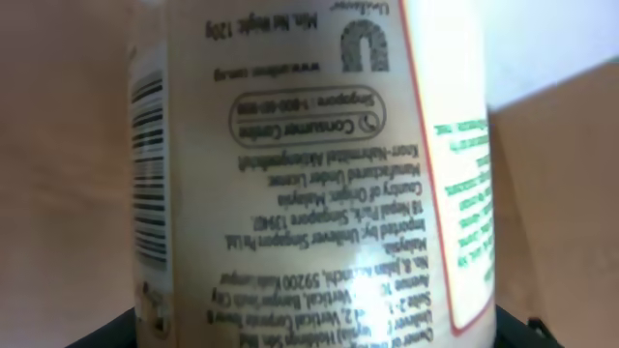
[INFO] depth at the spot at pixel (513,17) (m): 0.619
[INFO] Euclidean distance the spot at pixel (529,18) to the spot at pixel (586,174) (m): 0.425
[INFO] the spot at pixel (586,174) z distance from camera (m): 0.773
